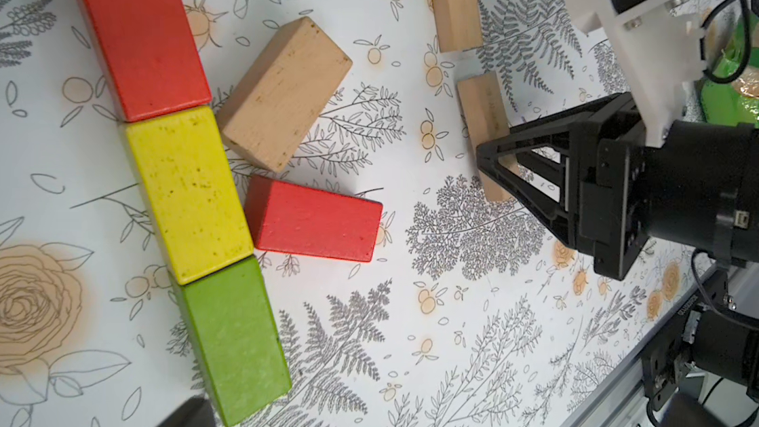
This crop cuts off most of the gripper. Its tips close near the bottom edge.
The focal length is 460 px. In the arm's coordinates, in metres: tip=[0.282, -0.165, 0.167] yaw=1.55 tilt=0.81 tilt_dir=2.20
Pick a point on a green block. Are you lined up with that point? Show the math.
Green block: pixel (235, 339)
Where the gripper would land, going straight down: (246, 287)
Gap right in the picture ≈ -0.005 m
Gap up in the picture ≈ -0.019 m
Picture right, in the arm's axes = (cos(yaw), sin(yaw)) = (cos(1.55), sin(1.55)) = (0.021, 1.000)
Picture up, in the arm's axes = (-sin(yaw), cos(yaw)) = (-1.000, 0.021)
Move = gap right × picture right + gap up × picture up = -0.005 × (0.021, 1.000) + (-0.019) × (-1.000, 0.021) = (0.019, -0.005) m
Target = tip + move = (0.282, -0.165) + (0.019, -0.005) = (0.301, -0.170) m
Distance to move = √(0.019² + (-0.005)²) = 0.01965 m
Lined up (within 0.02 m)? 0.01965 < 0.02, so yes
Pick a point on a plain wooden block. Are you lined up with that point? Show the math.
Plain wooden block: pixel (284, 92)
Where the gripper would land, going straight down: (246, 287)
Gap right in the picture ≈ 0.015 m
Gap up in the picture ≈ 0.075 m
Picture right, in the arm's axes = (cos(yaw), sin(yaw)) = (cos(1.55), sin(1.55)) = (0.021, 1.000)
Picture up, in the arm's axes = (-sin(yaw), cos(yaw)) = (-1.000, 0.021)
Move = gap right × picture right + gap up × picture up = 0.015 × (0.021, 1.000) + 0.075 × (-1.000, 0.021) = (-0.075, 0.017) m
Target = tip + move = (0.282, -0.165) + (-0.075, 0.017) = (0.207, -0.148) m
Distance to move = √((-0.075)² + 0.017²) = 0.077 m
Lined up (within 0.02 m)? 0.077 ≥ 0.02, so no
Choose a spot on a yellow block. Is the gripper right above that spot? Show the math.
Yellow block: pixel (188, 195)
Where the gripper would land, going straight down: (246, 287)
Gap right in the picture ≈ -0.022 m
Gap up in the picture ≈ 0.037 m
Picture right, in the arm's axes = (cos(yaw), sin(yaw)) = (cos(1.55), sin(1.55)) = (0.021, 1.000)
Picture up, in the arm's axes = (-sin(yaw), cos(yaw)) = (-1.000, 0.021)
Move = gap right × picture right + gap up × picture up = -0.022 × (0.021, 1.000) + 0.037 × (-1.000, 0.021) = (-0.037, -0.021) m
Target = tip + move = (0.282, -0.165) + (-0.037, -0.021) = (0.245, -0.186) m
Distance to move = √((-0.037)² + (-0.021)²) = 0.043 m
Lined up (within 0.02 m)? 0.043 ≥ 0.02, so no
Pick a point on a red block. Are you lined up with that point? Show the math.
Red block: pixel (133, 21)
Where the gripper would land, going straight down: (246, 287)
Gap right in the picture ≈ -0.039 m
Gap up in the picture ≈ 0.094 m
Picture right, in the arm's axes = (cos(yaw), sin(yaw)) = (cos(1.55), sin(1.55)) = (0.021, 1.000)
Picture up, in the arm's axes = (-sin(yaw), cos(yaw)) = (-1.000, 0.021)
Move = gap right × picture right + gap up × picture up = -0.039 × (0.021, 1.000) + 0.094 × (-1.000, 0.021) = (-0.095, -0.037) m
Target = tip + move = (0.282, -0.165) + (-0.095, -0.037) = (0.187, -0.202) m
Distance to move = √((-0.095)² + (-0.037)²) = 0.102 m
Lined up (within 0.02 m)? 0.102 ≥ 0.02, so no
